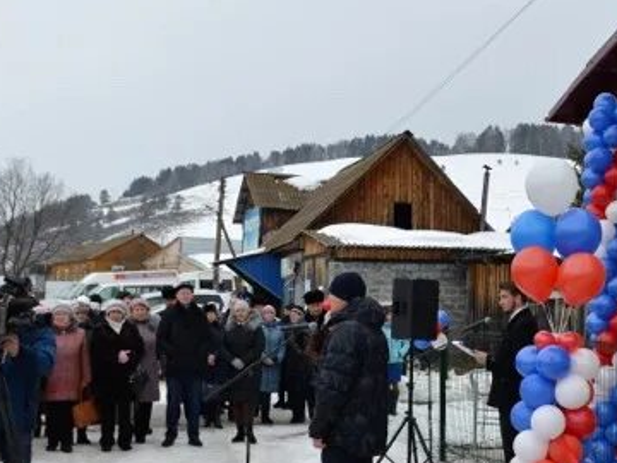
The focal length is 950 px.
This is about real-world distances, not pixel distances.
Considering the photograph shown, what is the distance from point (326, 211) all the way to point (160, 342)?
71.3ft

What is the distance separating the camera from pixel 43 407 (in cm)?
1124

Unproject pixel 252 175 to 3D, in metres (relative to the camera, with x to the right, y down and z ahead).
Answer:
(-2.37, -2.42, 42.23)

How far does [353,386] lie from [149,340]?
6.68 m

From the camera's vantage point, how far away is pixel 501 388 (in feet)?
24.5

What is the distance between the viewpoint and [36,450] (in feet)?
35.6

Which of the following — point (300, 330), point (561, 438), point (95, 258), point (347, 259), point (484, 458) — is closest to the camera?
point (561, 438)

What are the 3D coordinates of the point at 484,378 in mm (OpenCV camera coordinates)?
(2864, 2392, 15285)

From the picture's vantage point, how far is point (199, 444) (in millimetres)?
11027

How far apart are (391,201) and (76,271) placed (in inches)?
2054

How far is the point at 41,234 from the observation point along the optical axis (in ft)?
192

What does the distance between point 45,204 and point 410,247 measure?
3826 centimetres

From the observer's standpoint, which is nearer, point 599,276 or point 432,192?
point 599,276

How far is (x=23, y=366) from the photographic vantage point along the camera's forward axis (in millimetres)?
6709

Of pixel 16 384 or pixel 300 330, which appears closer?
pixel 16 384

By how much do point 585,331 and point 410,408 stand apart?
7.13 ft

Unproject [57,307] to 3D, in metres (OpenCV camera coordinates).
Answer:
(-2.74, 0.85, 10.85)

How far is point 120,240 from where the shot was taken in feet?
267

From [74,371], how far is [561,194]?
664cm

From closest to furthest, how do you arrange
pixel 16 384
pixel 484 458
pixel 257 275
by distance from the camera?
1. pixel 16 384
2. pixel 484 458
3. pixel 257 275

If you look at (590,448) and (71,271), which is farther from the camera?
(71,271)

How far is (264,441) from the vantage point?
11449 mm

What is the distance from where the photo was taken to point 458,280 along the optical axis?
2483cm
